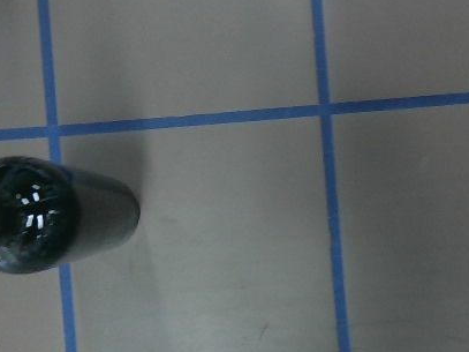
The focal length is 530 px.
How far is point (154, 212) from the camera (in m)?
0.469
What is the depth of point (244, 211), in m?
0.467
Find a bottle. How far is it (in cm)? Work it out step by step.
Pixel: (24, 214)
Edges: (20, 157), (20, 272)
Apparent span = 272 - 157 = 115 px
Actual span ~ 6.8 cm
Distance from the camera = focal length * actual span / apparent span = 530 * 6.8 / 115 = 31.3 cm
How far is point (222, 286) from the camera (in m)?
0.469
